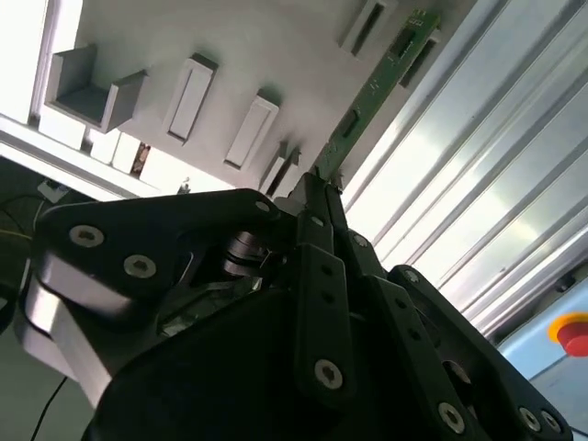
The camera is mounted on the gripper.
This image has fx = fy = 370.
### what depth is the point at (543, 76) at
Around 9.4 inches.

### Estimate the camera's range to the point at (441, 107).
That's 9.9 inches.

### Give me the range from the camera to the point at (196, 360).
Somewhere near 2.5 inches.

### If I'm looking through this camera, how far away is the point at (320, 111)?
Somewhere near 9.8 inches.

